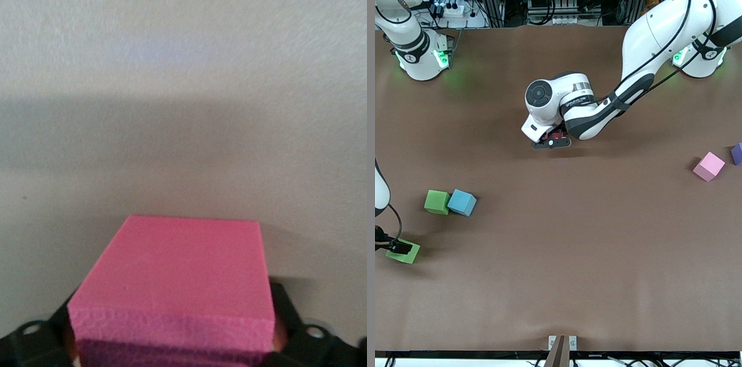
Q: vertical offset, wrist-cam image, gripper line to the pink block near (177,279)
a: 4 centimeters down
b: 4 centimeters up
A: b: 4 centimeters up
